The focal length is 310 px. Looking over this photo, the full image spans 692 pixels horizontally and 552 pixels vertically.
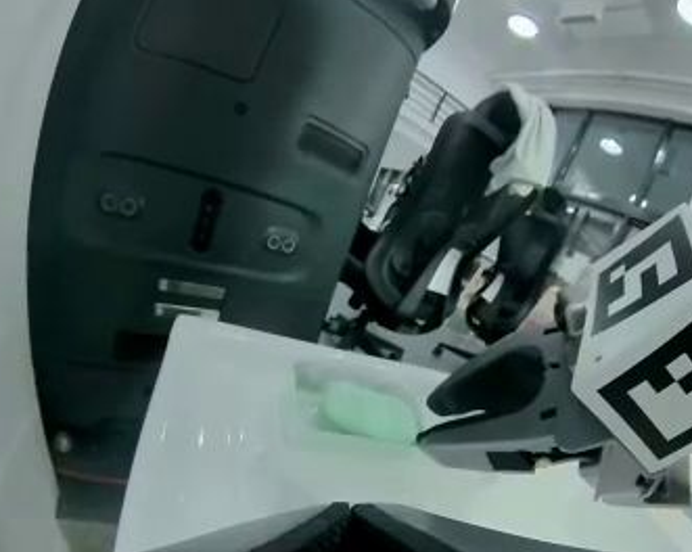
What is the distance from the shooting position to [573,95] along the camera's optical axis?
4.800 meters

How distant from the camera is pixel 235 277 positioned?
47.2 centimetres

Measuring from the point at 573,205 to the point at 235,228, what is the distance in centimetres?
618.3

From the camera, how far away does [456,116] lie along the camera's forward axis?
859 mm

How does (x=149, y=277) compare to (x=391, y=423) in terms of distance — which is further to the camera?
(x=149, y=277)

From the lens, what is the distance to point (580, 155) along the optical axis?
16.258 ft

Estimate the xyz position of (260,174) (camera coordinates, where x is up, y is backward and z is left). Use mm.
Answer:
(143, -437, 116)

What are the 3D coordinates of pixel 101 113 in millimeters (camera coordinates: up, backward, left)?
(209, -322, 286)

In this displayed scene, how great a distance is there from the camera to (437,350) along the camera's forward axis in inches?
79.81

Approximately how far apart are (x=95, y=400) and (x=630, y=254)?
66.2cm

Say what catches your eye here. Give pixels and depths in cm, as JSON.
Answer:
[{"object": "soap", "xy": [360, 419], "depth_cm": 23.2}]

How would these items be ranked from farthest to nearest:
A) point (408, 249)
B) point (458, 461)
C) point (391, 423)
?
point (408, 249), point (391, 423), point (458, 461)

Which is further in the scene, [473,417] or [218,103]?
[218,103]

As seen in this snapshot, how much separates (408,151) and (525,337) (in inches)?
226.11

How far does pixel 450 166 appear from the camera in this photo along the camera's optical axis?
0.911 metres

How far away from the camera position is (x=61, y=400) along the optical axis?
0.390m

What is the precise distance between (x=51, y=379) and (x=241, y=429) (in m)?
0.440

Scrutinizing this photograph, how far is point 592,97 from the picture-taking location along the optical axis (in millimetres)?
4530
